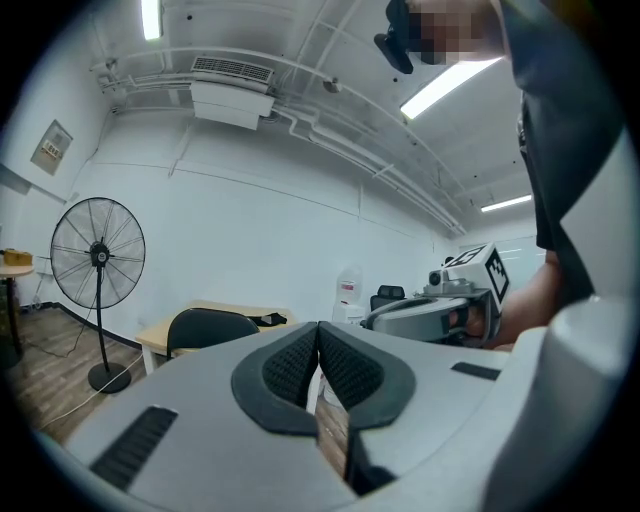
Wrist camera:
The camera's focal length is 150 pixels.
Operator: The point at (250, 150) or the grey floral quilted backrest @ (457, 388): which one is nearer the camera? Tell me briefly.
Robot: I can't tell, because I don't see any grey floral quilted backrest.
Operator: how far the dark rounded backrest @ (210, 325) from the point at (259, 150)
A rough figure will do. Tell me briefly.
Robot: I get 2.2 m.
